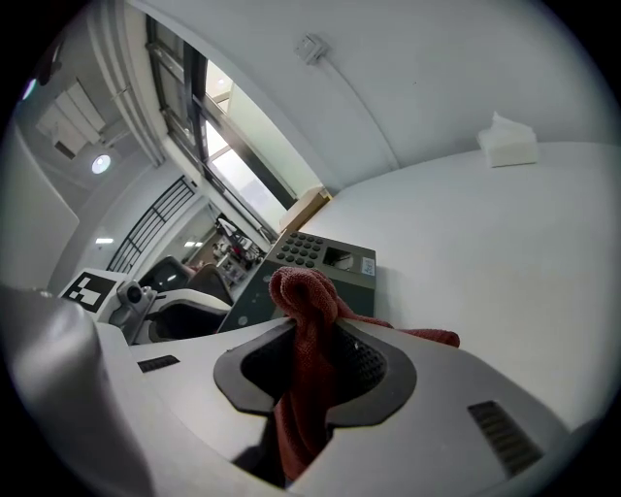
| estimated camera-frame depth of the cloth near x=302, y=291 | 0.095 m. |
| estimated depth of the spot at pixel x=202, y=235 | 3.543 m. |
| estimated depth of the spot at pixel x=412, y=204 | 0.247 m. |
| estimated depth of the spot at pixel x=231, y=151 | 2.349 m. |
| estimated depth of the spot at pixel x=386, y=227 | 0.256 m. |
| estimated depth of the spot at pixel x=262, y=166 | 1.374 m. |
